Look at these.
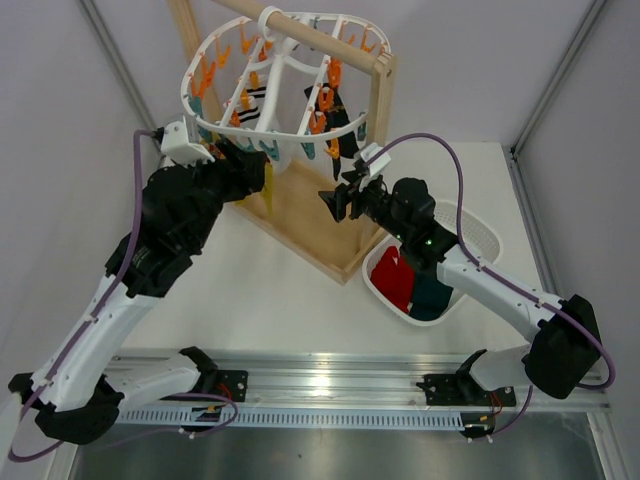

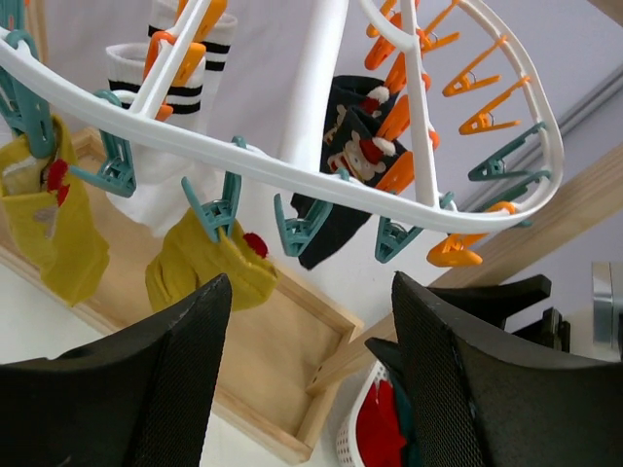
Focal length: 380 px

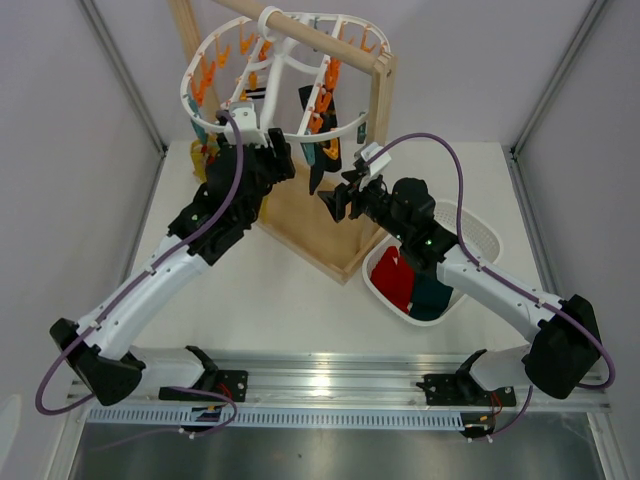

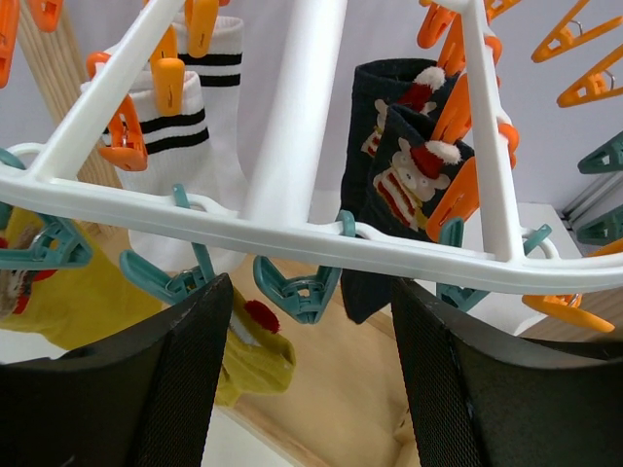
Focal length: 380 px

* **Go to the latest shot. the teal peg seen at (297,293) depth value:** 161 mm
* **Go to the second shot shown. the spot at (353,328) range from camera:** 640 mm
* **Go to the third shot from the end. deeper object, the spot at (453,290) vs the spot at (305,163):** The spot at (453,290)
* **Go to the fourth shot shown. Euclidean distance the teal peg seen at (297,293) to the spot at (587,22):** 613 mm
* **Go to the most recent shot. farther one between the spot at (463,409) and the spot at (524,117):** The spot at (524,117)
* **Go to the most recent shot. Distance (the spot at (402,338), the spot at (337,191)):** 629 mm
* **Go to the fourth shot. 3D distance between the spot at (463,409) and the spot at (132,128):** 182 mm
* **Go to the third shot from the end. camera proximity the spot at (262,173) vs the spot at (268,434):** The spot at (262,173)
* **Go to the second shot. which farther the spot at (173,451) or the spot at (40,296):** The spot at (40,296)
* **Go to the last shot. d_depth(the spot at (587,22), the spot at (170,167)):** 261 mm
